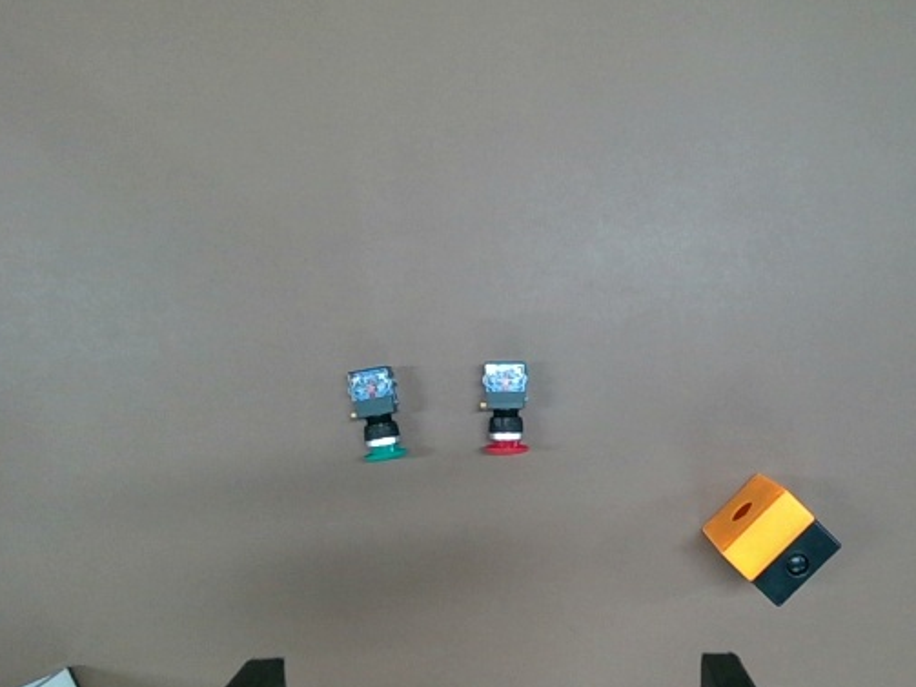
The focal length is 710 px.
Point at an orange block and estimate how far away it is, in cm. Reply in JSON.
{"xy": [762, 518], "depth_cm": 55.2}
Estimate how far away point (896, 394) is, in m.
0.617
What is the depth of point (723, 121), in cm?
58.8
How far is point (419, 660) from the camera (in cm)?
64.6
